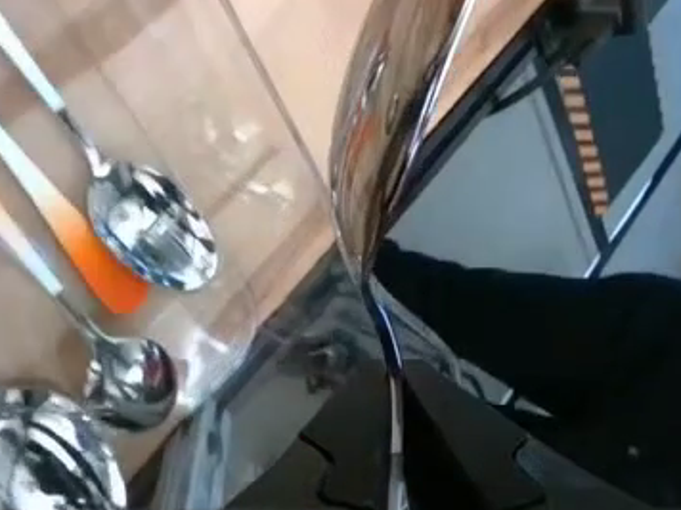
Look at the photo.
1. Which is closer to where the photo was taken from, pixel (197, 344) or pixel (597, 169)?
Pixel (197, 344) is closer.
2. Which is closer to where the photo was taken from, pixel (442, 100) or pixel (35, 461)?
Pixel (35, 461) is closer.
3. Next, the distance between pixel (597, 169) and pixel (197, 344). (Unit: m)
Looks like 2.08m.
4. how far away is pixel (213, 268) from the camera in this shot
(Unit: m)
It's 0.26m away.
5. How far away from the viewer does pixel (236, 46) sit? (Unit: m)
I'd estimate 0.25m.
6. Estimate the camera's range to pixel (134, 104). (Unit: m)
It's 0.23m away.
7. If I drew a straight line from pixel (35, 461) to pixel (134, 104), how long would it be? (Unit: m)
Roughly 0.13m in a straight line.
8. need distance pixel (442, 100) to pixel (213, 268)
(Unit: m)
Estimated: 0.16m.
